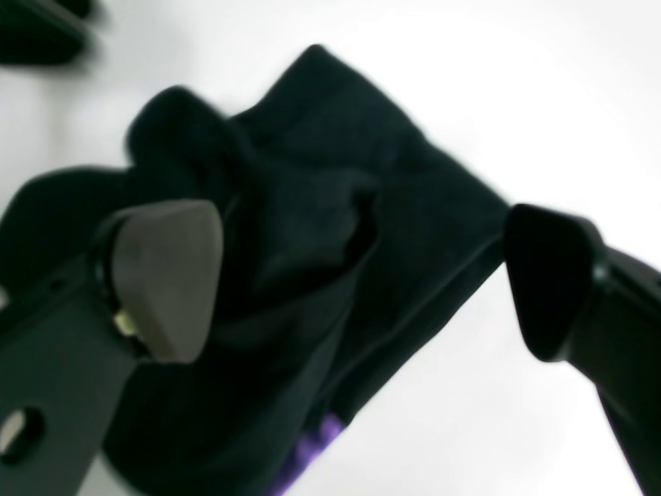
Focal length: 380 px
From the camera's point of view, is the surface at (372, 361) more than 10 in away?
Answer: no
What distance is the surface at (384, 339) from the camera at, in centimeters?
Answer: Depth: 17.1 cm.
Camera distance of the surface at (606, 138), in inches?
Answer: That's 9.9 in.
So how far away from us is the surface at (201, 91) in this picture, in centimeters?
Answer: Close to 27.5 cm.
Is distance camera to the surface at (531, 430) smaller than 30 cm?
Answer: yes
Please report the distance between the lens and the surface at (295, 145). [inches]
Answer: Estimated at 7.8 in.
